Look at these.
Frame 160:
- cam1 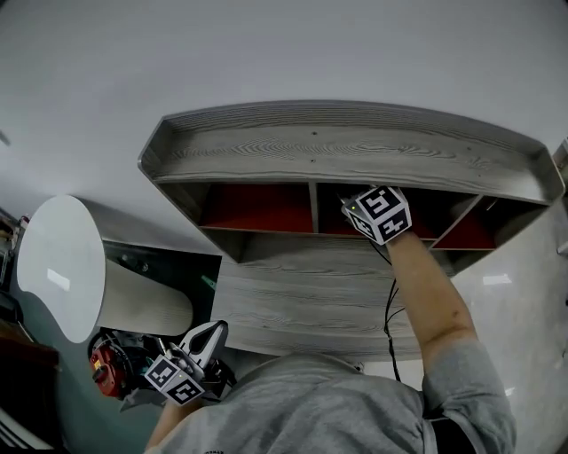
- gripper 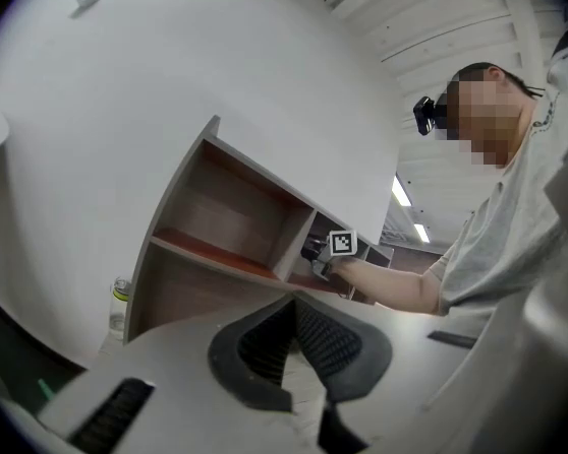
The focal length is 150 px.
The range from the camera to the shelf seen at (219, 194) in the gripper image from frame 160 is 39 centimetres.
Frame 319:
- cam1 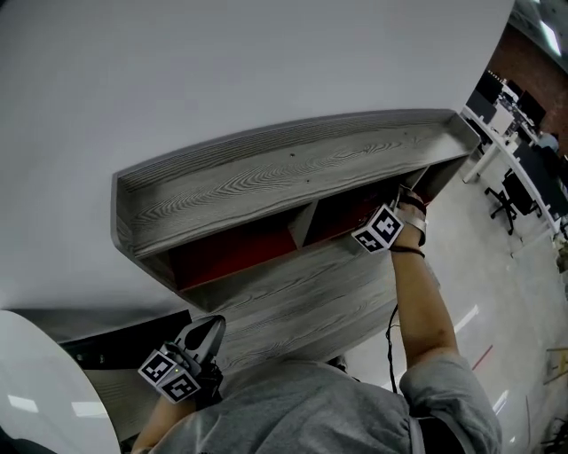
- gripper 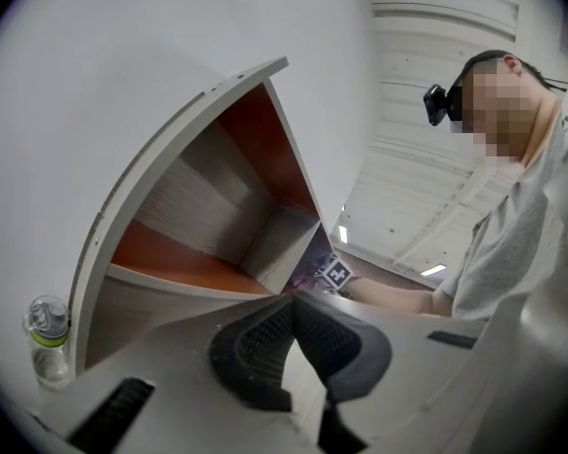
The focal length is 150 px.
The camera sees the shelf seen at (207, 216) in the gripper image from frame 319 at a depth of 27 centimetres.
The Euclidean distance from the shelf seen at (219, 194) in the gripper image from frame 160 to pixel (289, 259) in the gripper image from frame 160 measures 26 centimetres.
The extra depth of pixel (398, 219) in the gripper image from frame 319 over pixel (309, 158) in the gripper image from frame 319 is 229 centimetres.
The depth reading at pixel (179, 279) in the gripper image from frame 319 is 13 centimetres.
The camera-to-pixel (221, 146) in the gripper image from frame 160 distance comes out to 26 centimetres.
